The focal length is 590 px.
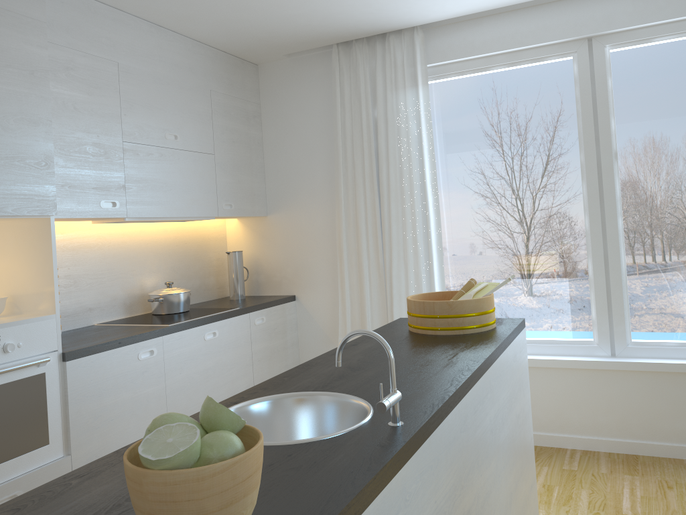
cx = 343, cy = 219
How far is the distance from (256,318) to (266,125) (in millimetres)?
1476

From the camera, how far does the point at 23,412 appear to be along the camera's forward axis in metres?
2.41

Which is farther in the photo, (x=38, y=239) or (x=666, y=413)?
(x=666, y=413)

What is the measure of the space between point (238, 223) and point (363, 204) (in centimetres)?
110

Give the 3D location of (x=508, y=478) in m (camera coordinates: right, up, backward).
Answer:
(0.60, -0.93, -2.14)

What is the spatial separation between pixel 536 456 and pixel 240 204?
2.49 meters

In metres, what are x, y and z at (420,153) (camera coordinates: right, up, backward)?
(0.51, 0.44, -3.93)

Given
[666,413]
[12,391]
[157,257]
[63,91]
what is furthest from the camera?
[157,257]

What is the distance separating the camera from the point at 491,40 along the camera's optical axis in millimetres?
3760

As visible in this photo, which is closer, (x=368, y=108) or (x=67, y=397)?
(x=67, y=397)

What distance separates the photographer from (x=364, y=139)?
13.3ft

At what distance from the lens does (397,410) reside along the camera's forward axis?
4.43ft

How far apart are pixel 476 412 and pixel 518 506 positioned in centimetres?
75

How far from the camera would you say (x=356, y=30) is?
388 centimetres

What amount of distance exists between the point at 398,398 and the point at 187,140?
2770 millimetres

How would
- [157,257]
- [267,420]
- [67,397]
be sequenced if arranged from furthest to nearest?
[157,257], [67,397], [267,420]

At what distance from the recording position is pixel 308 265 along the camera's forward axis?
14.2ft

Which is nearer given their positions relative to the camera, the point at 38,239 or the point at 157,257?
the point at 38,239

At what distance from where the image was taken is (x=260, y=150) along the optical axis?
447 cm

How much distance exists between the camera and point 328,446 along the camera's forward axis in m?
1.24

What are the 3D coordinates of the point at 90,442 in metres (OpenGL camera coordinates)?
(-1.14, -1.01, -2.68)

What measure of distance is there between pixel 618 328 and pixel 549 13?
6.36ft

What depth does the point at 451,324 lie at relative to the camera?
2.41 meters
